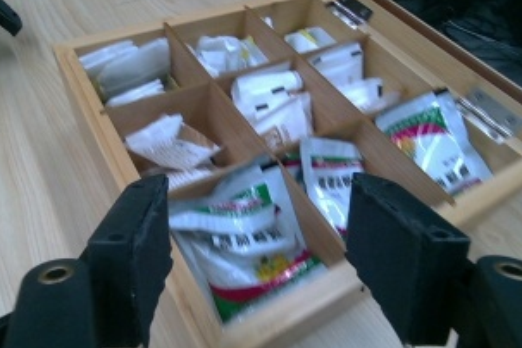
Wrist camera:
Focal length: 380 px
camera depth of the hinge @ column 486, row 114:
242 mm.
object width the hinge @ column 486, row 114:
20 mm.
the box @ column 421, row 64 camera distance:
270 mm.
